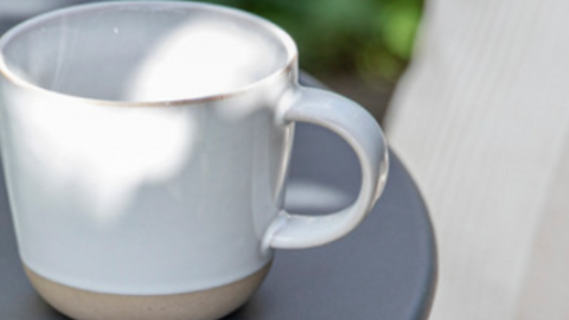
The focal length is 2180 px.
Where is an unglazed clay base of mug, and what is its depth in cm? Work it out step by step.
Position in the image: (146, 308)
Endpoints: (42, 298), (256, 288)
Size in the image = sqrt((256 - 42)^2 + (298 - 288)^2) = 214 px
Real size: about 6.6 cm
Distance from the camera = focal length * real size / size in the image = 2180 * 6.6 / 214 = 67.2 cm
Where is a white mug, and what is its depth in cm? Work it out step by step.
Position in the image: (162, 159)
Endpoints: (0, 134), (383, 187)
Size in the image = sqrt((383 - 0)^2 + (187 - 134)^2) = 387 px
Real size: about 11.7 cm
Distance from the camera = focal length * real size / size in the image = 2180 * 11.7 / 387 = 65.9 cm
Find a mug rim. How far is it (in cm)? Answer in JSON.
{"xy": [134, 4], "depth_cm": 71.2}
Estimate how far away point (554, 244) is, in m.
0.901
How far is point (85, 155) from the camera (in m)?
0.642
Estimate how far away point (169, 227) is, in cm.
65.0
